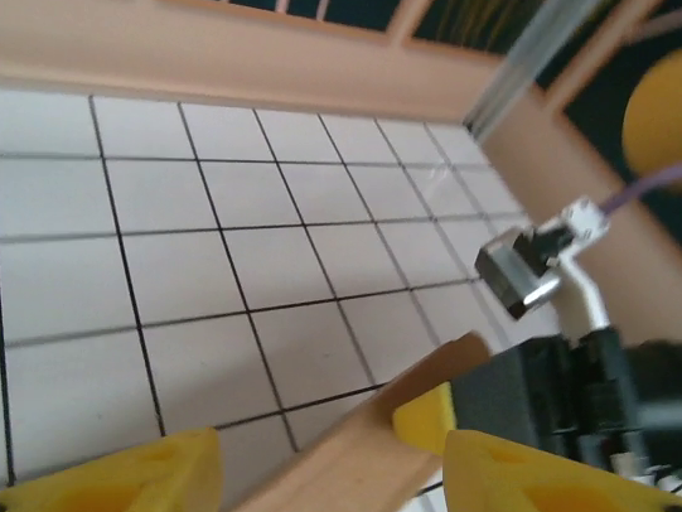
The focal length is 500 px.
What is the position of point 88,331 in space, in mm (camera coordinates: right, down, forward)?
(-204, 61, 394)

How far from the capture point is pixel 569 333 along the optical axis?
252 mm

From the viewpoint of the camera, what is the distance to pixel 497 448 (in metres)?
0.08

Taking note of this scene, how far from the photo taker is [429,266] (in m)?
0.62

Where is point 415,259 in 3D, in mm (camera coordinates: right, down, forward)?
(91, 4, 615)

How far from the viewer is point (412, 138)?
0.78 metres

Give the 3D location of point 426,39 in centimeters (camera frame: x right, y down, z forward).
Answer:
(12.5, -31.5, 73.9)

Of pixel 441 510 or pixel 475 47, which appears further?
pixel 475 47

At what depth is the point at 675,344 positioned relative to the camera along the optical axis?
24.1 centimetres

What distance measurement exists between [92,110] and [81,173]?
0.320 feet

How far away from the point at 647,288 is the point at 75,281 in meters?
0.71

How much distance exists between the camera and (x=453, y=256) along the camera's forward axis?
0.65 metres

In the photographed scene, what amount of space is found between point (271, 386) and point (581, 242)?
284 millimetres

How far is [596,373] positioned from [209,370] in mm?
304

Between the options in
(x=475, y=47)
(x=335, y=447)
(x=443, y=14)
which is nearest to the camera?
(x=335, y=447)

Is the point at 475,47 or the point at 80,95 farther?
the point at 475,47

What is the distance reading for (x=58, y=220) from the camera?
1.452 ft

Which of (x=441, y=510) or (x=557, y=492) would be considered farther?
(x=441, y=510)

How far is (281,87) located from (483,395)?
0.58 meters

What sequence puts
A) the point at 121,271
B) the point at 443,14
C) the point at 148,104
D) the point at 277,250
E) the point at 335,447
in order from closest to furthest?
the point at 335,447 < the point at 121,271 < the point at 277,250 < the point at 148,104 < the point at 443,14

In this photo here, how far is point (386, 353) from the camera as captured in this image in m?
0.51

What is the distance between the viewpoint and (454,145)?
32.51 inches

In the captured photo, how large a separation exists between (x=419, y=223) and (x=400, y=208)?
3.2cm
